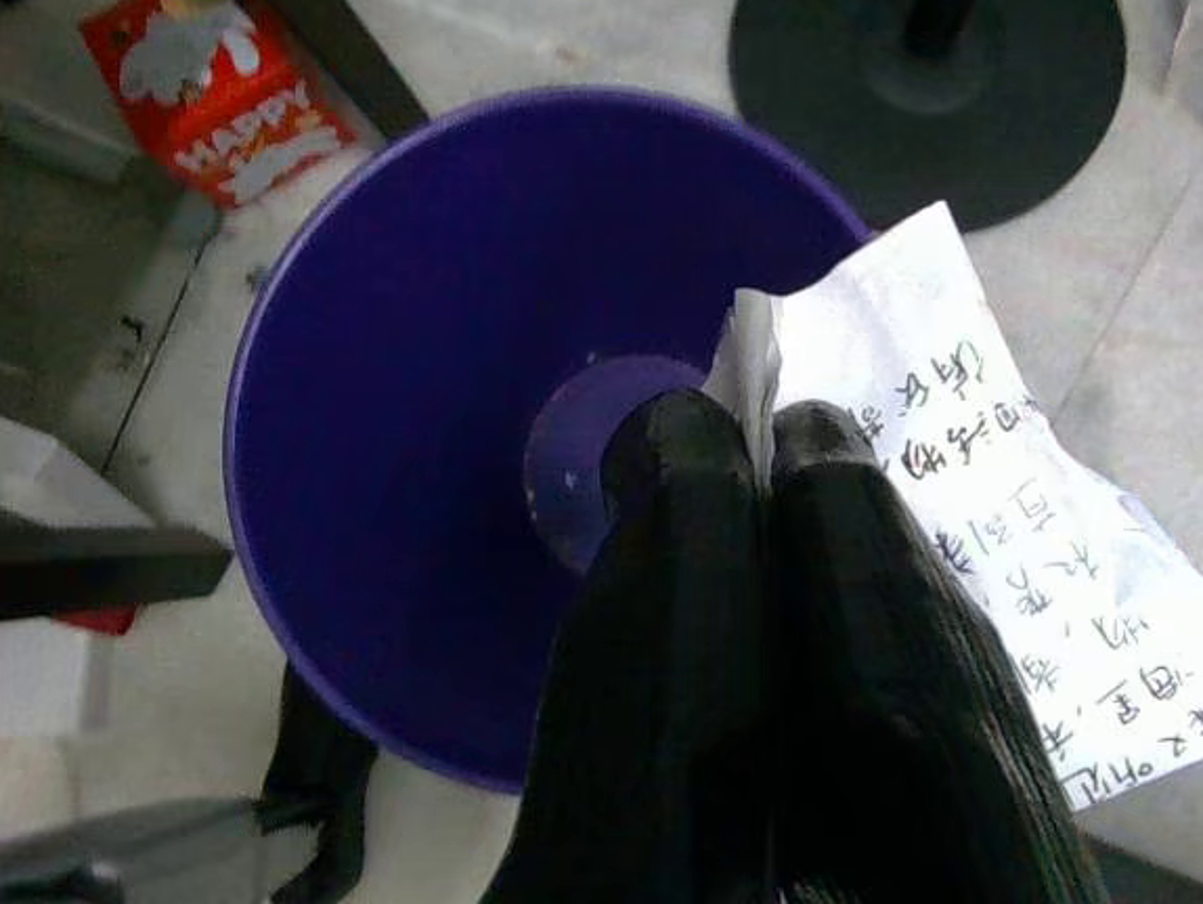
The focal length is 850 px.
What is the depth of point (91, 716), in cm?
59.1
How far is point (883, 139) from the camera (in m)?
0.59
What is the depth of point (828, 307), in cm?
10.8
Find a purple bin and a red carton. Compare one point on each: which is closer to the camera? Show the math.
Purple bin: at (426, 275), depth ≈ 38.0 cm
Red carton: at (216, 101), depth ≈ 53.3 cm
Depths: 38.0 < 53.3
Closer to the camera: purple bin
